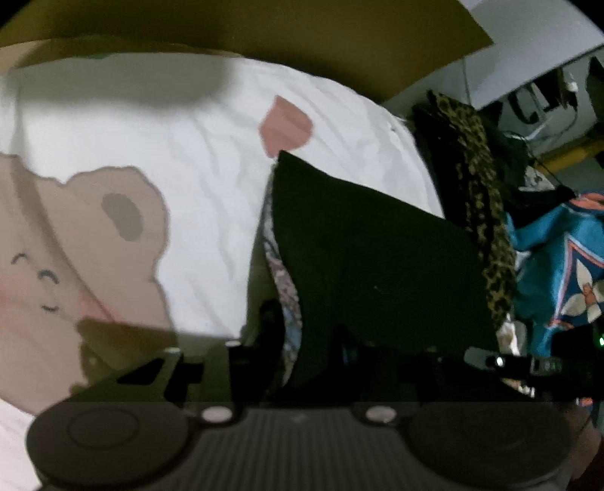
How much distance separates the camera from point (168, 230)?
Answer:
16.0 cm
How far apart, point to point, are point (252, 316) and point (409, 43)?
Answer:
33.9 cm
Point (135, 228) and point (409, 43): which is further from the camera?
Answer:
point (409, 43)
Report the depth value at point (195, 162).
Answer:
18.1 cm
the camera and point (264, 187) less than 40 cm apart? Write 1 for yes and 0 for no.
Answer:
1
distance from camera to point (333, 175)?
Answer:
24.9 cm
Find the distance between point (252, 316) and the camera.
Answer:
17.6 cm
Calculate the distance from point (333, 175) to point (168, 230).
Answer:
15.7 cm
